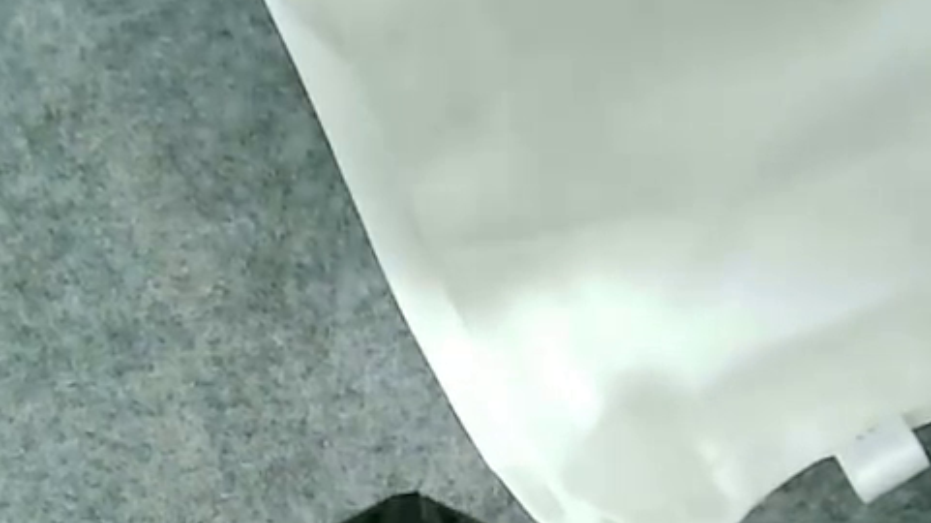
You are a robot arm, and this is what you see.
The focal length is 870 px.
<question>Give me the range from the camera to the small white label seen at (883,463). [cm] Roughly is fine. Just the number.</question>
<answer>18</answer>
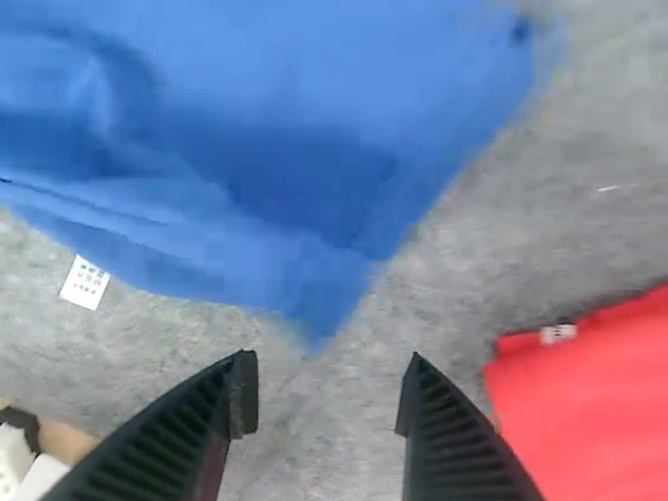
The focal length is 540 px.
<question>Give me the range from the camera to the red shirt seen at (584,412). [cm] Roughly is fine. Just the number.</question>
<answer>20</answer>
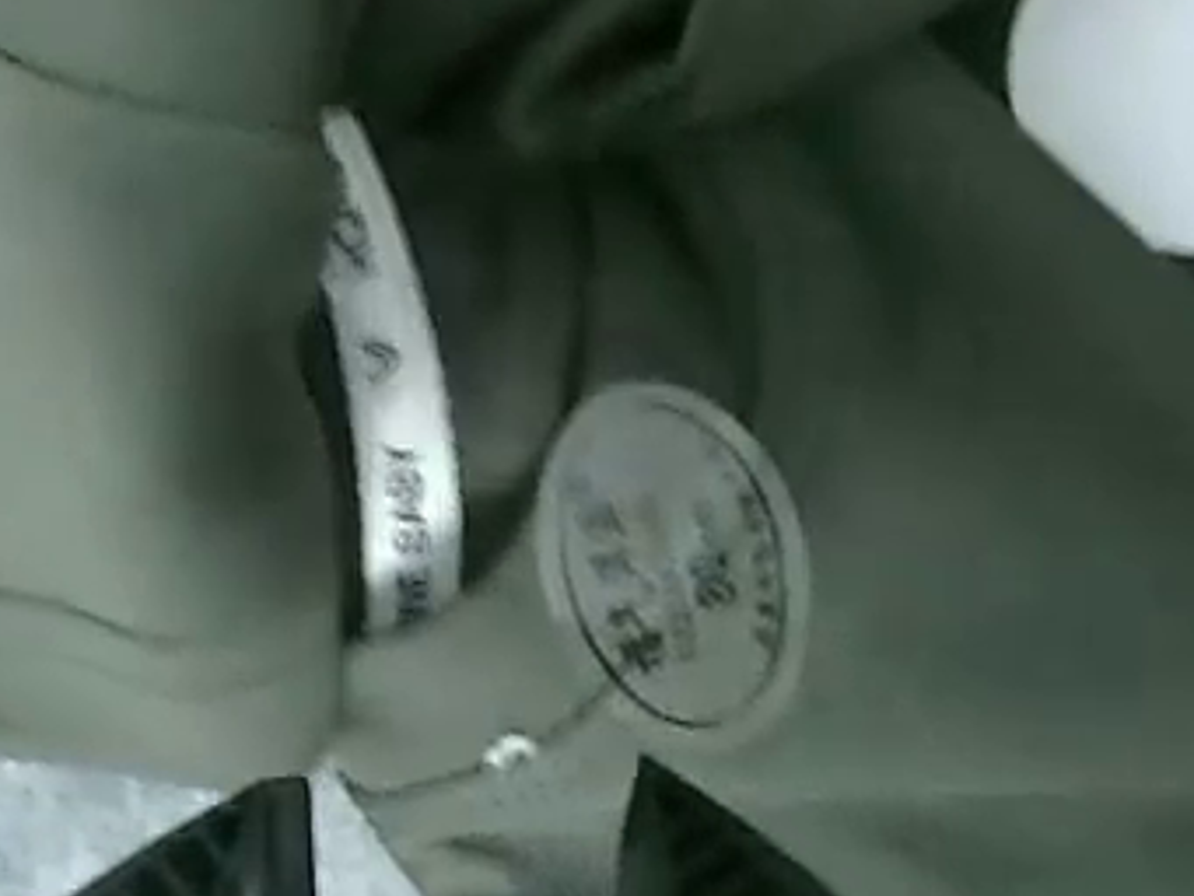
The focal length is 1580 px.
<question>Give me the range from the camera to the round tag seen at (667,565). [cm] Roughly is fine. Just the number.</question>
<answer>17</answer>
